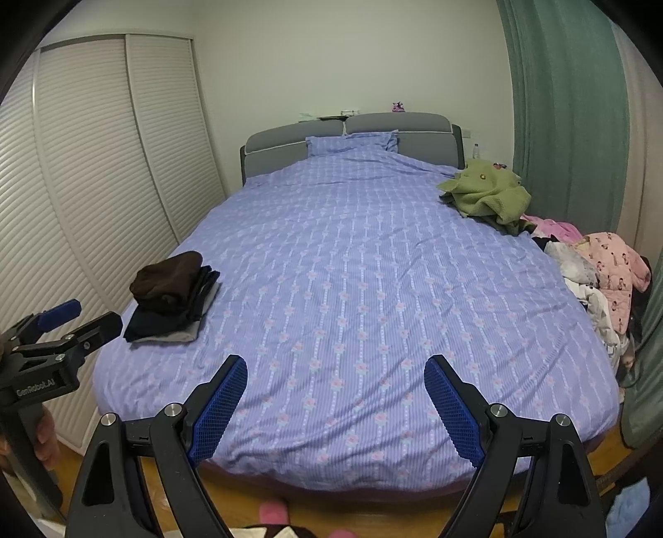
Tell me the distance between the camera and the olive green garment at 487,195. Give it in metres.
0.872 metres
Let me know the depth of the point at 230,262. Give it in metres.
0.921 metres
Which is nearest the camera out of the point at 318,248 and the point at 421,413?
the point at 421,413
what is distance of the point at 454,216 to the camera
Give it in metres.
0.982 metres
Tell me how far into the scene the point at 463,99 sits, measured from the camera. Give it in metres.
1.568 metres
